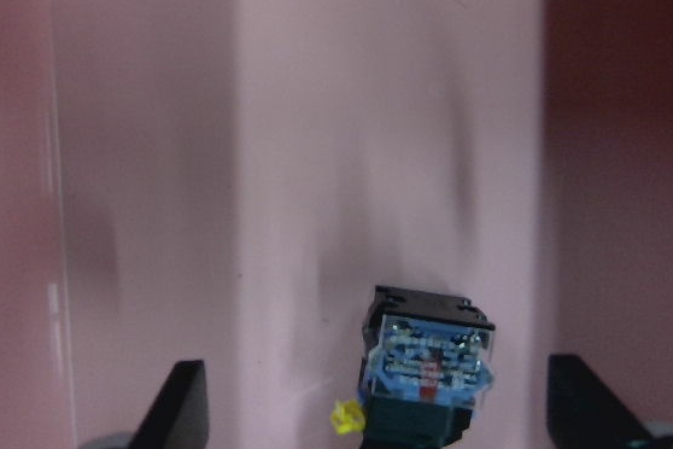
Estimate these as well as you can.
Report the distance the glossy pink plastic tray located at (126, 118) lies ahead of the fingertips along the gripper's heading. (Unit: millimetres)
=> 25 millimetres.
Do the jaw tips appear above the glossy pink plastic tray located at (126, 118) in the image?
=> No.
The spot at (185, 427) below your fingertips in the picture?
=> Yes.
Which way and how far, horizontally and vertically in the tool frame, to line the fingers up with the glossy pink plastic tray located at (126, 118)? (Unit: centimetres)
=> Left 7.8 centimetres; up 7.1 centimetres.
